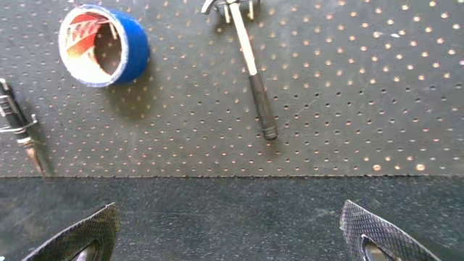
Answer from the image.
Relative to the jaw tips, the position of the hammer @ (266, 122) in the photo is higher.
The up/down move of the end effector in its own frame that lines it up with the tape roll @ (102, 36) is 0.04 meters up.
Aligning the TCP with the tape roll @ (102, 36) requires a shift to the left.
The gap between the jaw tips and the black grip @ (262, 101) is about 0.22 meters.
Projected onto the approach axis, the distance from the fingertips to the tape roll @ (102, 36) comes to 0.26 meters.
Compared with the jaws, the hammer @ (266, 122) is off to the right.
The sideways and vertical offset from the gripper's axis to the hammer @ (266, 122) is 0.04 meters right and 0.06 meters down.
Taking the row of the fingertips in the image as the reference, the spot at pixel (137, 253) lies below it.
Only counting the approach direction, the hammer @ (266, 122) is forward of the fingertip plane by 0.21 meters.
